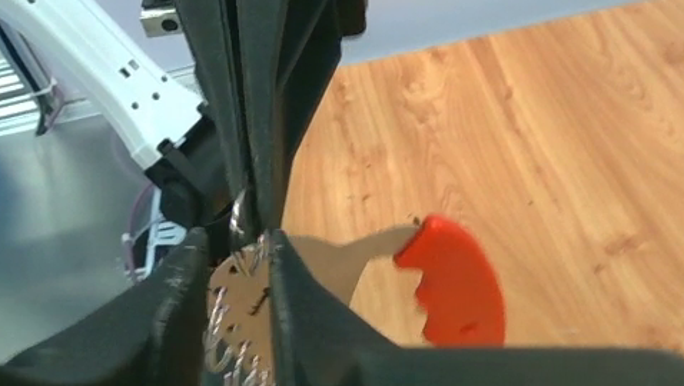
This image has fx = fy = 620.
Q: Given point (x=374, y=43) and point (x=13, y=236), return the one farther from the camera.
A: point (x=374, y=43)
Q: Depth comparison between point (x=299, y=47) and point (x=402, y=285): which is farther?
A: point (x=402, y=285)
Q: what is distance of point (x=554, y=199) to the camera
A: about 57.7 centimeters
